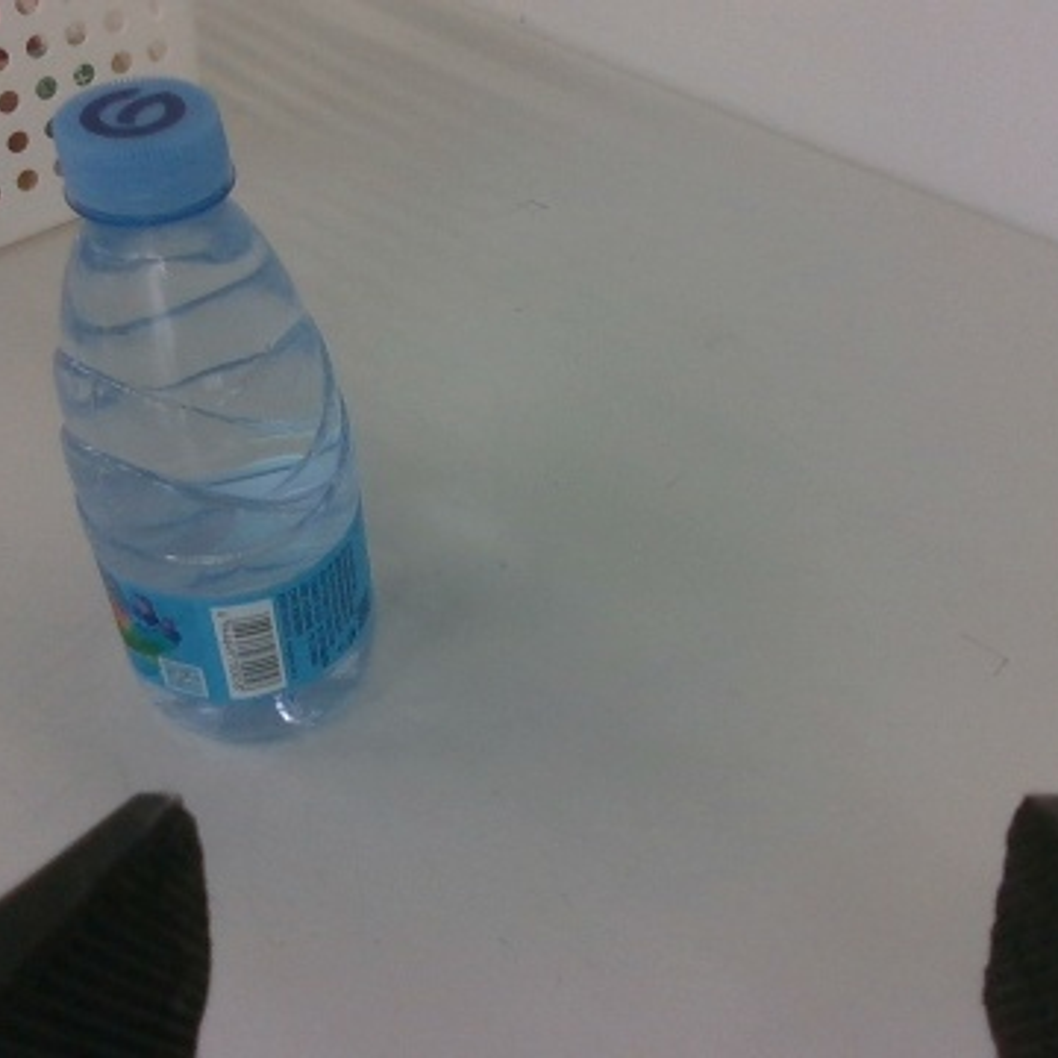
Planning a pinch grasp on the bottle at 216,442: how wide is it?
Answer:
Approx. 6.0 cm.
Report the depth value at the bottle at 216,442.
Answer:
Approx. 28.2 cm.
